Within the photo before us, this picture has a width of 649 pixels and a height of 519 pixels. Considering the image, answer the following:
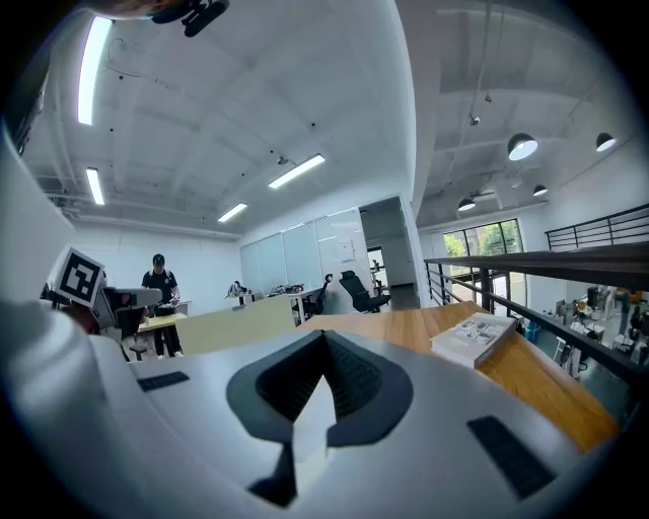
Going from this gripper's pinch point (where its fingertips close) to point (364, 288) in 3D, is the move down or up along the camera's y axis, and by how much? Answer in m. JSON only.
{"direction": "down", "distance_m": 0.587}

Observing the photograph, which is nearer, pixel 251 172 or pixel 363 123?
pixel 363 123

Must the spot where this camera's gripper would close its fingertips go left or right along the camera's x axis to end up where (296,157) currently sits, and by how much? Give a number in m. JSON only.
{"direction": "left", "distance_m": 0.598}

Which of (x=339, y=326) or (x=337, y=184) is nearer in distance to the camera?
(x=339, y=326)

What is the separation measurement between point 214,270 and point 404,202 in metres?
5.388

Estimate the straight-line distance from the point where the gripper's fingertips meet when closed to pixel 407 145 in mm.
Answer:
2377

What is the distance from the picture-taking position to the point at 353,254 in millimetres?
3117

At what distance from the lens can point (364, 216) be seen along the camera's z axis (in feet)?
18.534

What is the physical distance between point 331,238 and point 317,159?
65.76 inches

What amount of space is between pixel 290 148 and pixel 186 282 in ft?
14.427

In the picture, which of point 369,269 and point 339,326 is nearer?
point 339,326

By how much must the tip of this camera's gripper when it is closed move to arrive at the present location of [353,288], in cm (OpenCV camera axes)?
(53.2, 55.1, 264.1)

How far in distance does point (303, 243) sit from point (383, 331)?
126.84 inches

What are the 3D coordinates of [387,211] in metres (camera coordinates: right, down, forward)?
(2.292, -1.614, 5.211)

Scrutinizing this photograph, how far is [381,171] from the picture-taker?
2807mm

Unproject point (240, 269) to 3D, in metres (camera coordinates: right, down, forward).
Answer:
(-2.928, 0.472, 4.922)

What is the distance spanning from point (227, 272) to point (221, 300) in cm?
93.5

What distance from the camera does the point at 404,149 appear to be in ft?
6.408

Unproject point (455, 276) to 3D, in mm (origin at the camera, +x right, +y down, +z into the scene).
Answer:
(4489, 708, 4273)

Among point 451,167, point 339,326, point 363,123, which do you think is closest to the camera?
point 339,326

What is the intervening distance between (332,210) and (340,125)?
1722 millimetres

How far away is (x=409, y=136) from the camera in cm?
131.7

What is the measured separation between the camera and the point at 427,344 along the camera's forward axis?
1.387 feet

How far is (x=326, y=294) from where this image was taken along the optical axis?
132.62 inches

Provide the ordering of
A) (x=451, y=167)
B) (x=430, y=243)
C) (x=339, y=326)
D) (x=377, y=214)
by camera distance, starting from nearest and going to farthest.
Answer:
(x=339, y=326) < (x=451, y=167) < (x=430, y=243) < (x=377, y=214)

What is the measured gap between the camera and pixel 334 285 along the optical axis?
10.789 feet

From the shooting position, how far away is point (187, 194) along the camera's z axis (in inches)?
124.39
